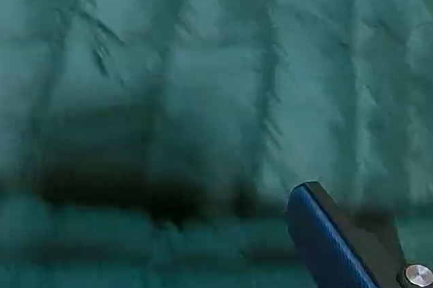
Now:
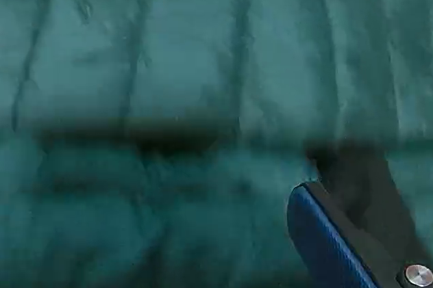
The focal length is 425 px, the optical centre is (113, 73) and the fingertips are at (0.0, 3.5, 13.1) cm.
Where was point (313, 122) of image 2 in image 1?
[330, 185]
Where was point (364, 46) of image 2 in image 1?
[386, 105]
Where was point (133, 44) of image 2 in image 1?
[151, 98]
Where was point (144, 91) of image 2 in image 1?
[161, 151]
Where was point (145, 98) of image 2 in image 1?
[161, 160]
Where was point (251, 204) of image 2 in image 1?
[263, 275]
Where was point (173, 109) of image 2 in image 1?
[190, 172]
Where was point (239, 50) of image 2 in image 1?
[262, 110]
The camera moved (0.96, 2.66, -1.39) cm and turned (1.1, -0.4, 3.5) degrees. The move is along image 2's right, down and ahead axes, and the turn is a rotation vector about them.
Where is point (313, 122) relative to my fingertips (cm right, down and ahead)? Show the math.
Same point in image 1: (330, 185)
Lens distortion: too large to triangulate
Depth by eye ≈ 18.1 cm
Right of the camera ≈ 9.3 cm
Down from the camera ≈ 2.3 cm
Offset = (right, down, depth) − fingertips = (9.3, 2.3, 18.1) − (0.0, 3.5, 13.1) = (9.3, -1.2, 5.0) cm
Between the fingers? no
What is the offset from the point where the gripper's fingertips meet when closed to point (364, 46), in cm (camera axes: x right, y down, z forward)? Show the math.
Same point in image 1: (386, 105)
Lens distortion: too large to triangulate
Depth by eye ≈ 20.2 cm
Right of the camera ≈ 13.7 cm
Down from the camera ≈ -1.5 cm
Offset = (right, down, depth) − fingertips = (13.7, -1.5, 20.2) − (0.0, 3.5, 13.1) = (13.7, -5.0, 7.1) cm
Between the fingers? no
